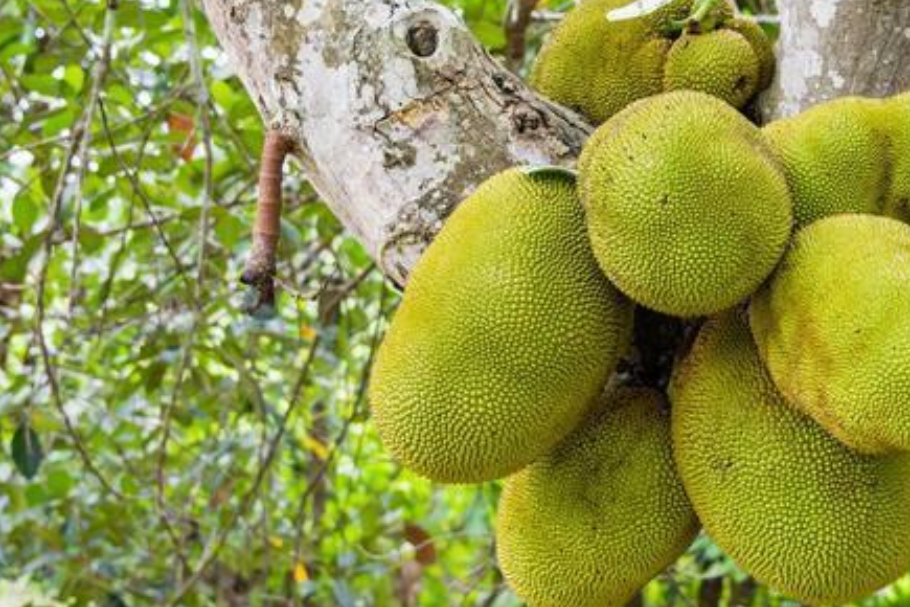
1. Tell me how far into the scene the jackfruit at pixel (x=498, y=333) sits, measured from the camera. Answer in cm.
~195.8 cm
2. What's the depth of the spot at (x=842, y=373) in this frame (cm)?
~189.0 cm
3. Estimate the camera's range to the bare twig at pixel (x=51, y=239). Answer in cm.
~320.8 cm
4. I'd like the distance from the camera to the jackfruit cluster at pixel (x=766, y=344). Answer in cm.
~199.0 cm
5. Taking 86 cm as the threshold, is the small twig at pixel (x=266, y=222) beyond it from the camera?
yes
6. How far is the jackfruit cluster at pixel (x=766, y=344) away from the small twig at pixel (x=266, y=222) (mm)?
~550 mm
